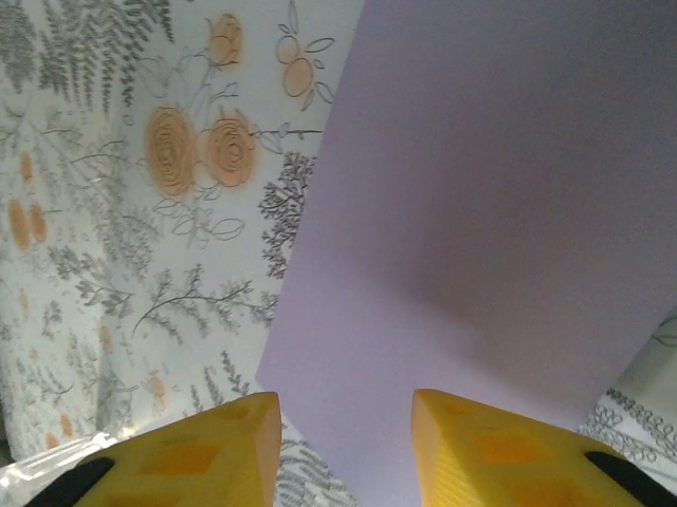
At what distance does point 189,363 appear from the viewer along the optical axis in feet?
0.668

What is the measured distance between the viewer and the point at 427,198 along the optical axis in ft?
0.380

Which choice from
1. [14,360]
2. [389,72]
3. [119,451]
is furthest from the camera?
[14,360]

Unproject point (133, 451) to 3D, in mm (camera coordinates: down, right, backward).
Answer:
(32, -33, -65)

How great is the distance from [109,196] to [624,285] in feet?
0.765

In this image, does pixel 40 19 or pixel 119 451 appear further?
pixel 40 19

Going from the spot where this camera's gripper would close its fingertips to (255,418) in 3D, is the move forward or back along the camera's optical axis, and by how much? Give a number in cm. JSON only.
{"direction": "back", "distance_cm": 1.7}

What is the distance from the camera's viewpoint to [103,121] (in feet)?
0.699

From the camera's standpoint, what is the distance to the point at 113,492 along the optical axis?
56mm

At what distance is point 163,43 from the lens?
17.2cm

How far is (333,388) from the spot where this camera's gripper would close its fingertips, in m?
0.056

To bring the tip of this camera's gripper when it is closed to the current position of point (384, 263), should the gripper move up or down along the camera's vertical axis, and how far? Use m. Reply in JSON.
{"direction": "up", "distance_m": 0.032}

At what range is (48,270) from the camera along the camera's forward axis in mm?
294

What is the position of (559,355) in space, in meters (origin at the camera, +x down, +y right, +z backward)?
(0.026, 0.054, -0.103)

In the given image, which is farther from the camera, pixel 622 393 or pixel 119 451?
pixel 622 393

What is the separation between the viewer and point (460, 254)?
0.113m

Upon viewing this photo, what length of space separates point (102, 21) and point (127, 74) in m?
0.032

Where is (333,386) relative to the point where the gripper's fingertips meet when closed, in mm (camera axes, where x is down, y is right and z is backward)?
(12, -4, -54)

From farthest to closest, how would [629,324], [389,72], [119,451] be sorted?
[389,72], [629,324], [119,451]

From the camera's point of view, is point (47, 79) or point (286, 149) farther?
point (47, 79)

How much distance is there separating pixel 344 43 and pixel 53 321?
0.306m

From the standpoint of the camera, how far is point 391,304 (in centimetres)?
12.8

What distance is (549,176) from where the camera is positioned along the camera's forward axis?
0.097m

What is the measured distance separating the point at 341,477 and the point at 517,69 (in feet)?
0.482

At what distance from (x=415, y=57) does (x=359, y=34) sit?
0.79 inches

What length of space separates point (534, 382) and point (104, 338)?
0.825 ft

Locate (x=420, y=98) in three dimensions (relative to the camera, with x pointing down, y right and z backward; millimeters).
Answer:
(-42, 21, -112)
